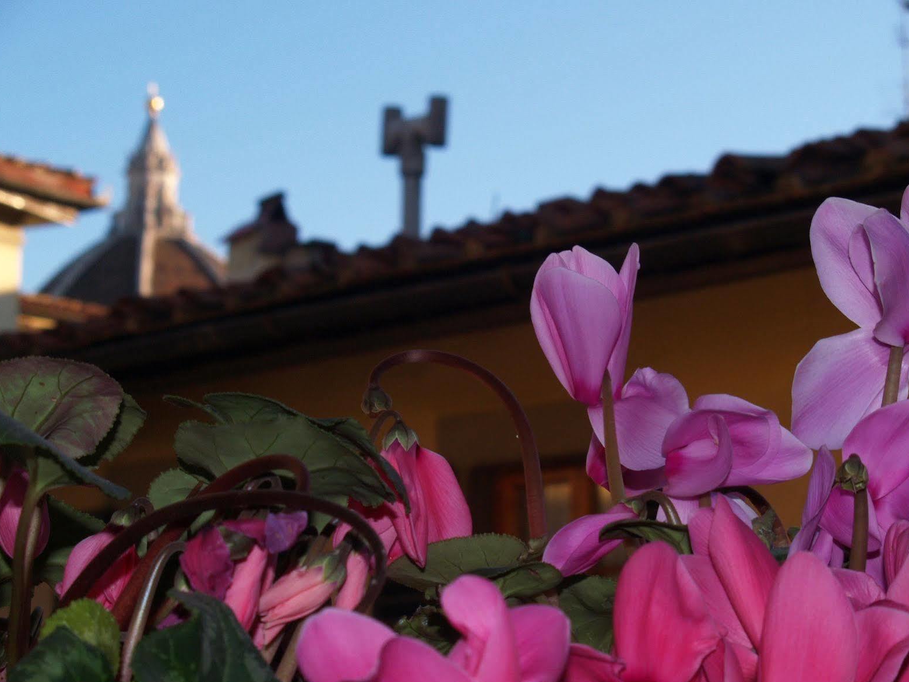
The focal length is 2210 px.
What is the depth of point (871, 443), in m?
0.580
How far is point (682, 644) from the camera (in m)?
0.514
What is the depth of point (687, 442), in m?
0.589
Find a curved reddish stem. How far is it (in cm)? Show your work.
Pixel: (222, 503)
Endpoints: (75, 578), (366, 522)
Size in pixels = sqrt((366 - 75)**2 + (578 - 522)**2) = 296 px
Physical size ~ 6.9 cm
Distance = focal length * physical size / size in pixels = 2210 * 6.9 / 296 = 51.5 cm
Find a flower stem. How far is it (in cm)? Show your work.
Pixel: (511, 407)
Endpoints: (413, 351), (546, 535)
Size in pixels = sqrt((546 - 413)**2 + (535 - 351)**2) = 227 px
Physical size ~ 6.3 cm
Distance = focal length * physical size / size in pixels = 2210 * 6.3 / 227 = 61.3 cm
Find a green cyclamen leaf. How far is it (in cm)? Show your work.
Pixel: (288, 442)
Endpoints: (176, 432), (388, 488)
Size in pixels = sqrt((388 - 176)**2 + (488 - 432)**2) = 219 px
Physical size ~ 5.7 cm
Distance = focal length * physical size / size in pixels = 2210 * 5.7 / 219 = 57.5 cm
